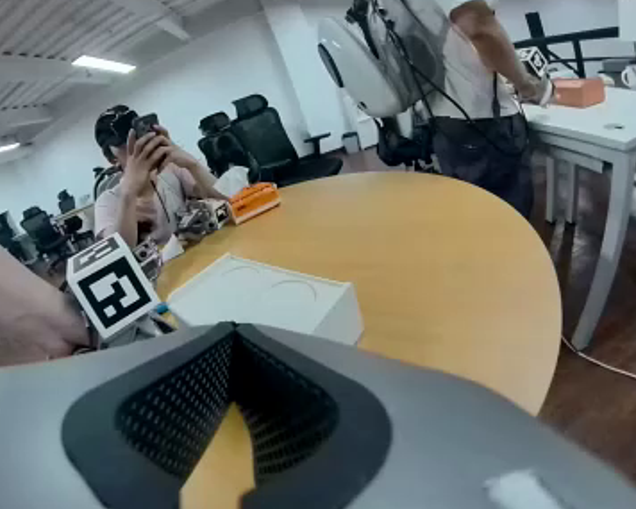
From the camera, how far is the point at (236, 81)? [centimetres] 365.1 centimetres.
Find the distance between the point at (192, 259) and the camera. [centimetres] 66.6 centimetres.
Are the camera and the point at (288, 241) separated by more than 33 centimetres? Yep.
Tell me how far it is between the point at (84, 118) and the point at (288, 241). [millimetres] 5356 millimetres.
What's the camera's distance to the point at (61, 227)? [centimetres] 285.7 centimetres.
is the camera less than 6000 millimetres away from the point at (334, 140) Yep.
